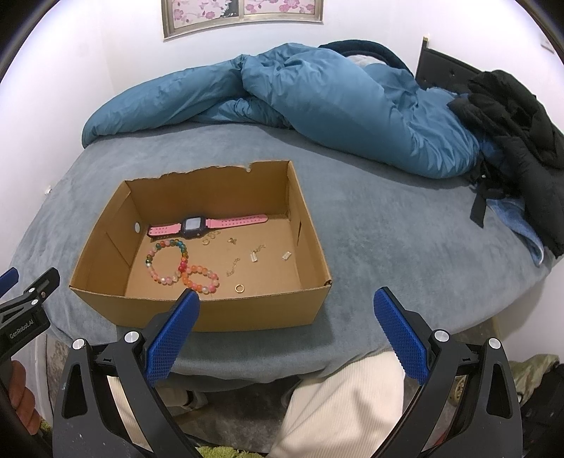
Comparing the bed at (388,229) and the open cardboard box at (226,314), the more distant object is the bed.
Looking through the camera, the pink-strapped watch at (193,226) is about 13.9 inches away.
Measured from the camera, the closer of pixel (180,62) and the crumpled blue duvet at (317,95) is the crumpled blue duvet at (317,95).
